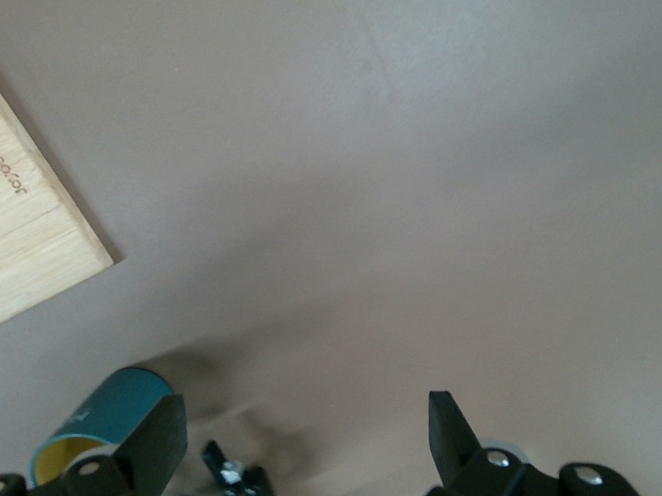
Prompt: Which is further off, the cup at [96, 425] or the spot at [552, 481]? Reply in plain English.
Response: The more distant is the cup at [96, 425].

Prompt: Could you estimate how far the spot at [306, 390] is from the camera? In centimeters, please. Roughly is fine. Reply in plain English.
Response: Roughly 41 centimeters from the viewpoint.

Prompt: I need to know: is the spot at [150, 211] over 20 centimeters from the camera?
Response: Yes

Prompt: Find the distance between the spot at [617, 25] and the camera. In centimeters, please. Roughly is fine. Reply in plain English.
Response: Around 33 centimeters.

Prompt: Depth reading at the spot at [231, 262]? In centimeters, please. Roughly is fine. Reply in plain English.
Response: Close to 38 centimeters.

